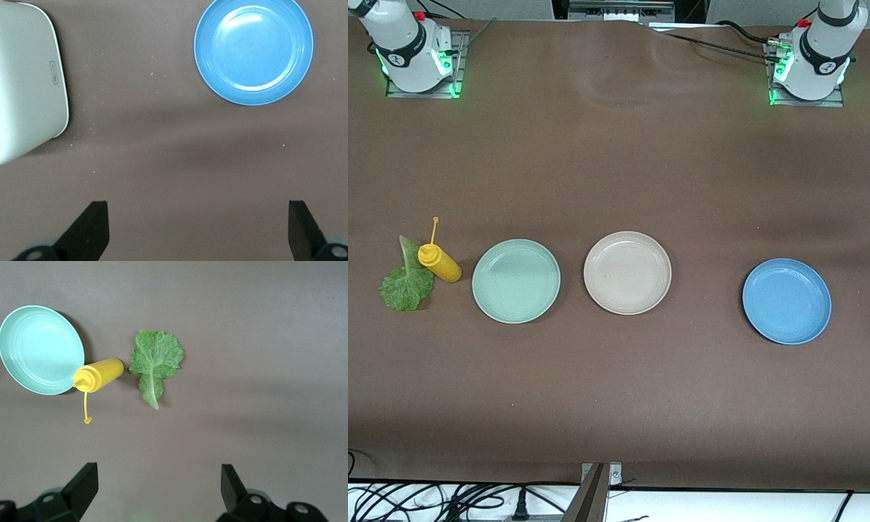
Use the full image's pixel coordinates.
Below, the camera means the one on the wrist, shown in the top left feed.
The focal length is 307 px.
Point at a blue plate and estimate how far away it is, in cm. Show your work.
Position in the image: (254, 44)
Opposite edges: (193, 45), (313, 45)
Span in the image = 313 - 193 = 120 px
Real span ≈ 19.9 cm
Distance from the camera = focal length * real span / span in the image = 307 * 19.9 / 120 = 50.9 cm
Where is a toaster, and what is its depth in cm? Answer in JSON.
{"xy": [10, 83], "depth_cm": 38.5}
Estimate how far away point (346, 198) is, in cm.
58.1
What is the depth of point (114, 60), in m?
0.528
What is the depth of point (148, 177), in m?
0.567
